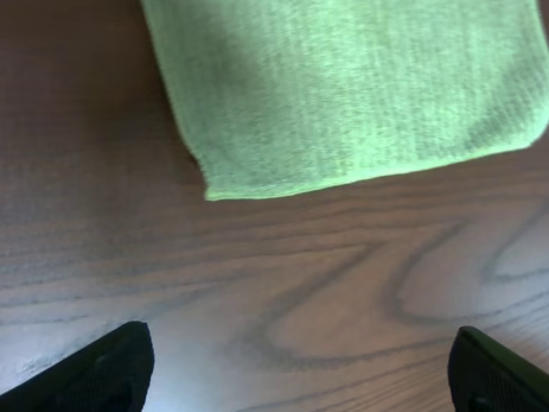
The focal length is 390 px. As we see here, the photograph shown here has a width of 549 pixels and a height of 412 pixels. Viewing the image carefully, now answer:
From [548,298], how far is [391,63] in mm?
245

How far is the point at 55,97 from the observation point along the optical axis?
18.4 centimetres

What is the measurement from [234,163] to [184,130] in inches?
1.22

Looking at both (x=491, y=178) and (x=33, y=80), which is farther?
(x=491, y=178)

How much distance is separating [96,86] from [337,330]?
19.1 centimetres

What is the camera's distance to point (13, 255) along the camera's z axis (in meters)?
0.178

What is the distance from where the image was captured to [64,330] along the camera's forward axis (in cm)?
18.5

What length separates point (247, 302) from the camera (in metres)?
0.218

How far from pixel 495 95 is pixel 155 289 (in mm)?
277

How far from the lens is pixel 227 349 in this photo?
8.41 inches

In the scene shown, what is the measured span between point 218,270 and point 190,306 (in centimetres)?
2.4

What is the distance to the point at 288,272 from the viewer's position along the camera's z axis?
0.745 feet

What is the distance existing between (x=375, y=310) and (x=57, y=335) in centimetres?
18.0

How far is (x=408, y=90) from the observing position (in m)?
0.256

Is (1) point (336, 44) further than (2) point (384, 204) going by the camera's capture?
No

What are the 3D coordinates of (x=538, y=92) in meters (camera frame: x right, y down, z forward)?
(0.203, -0.088, 0.282)

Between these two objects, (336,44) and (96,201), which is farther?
(336,44)

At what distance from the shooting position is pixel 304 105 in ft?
0.745

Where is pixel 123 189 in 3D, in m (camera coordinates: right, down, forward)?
(-0.074, -0.008, 0.195)

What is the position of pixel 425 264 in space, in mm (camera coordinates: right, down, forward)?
(106, 41, 265)

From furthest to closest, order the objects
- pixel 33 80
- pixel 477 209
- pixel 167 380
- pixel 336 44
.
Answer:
pixel 477 209 > pixel 336 44 > pixel 167 380 > pixel 33 80

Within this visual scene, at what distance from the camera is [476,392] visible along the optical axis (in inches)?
3.12

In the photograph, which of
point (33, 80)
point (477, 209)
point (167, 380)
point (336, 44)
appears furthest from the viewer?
point (477, 209)
